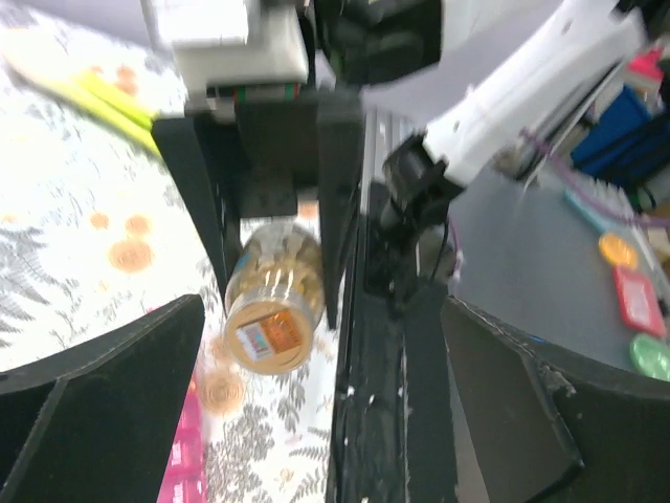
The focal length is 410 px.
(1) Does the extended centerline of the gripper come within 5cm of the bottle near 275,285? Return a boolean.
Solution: true
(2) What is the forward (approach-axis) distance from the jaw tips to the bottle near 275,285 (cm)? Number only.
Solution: 2.5
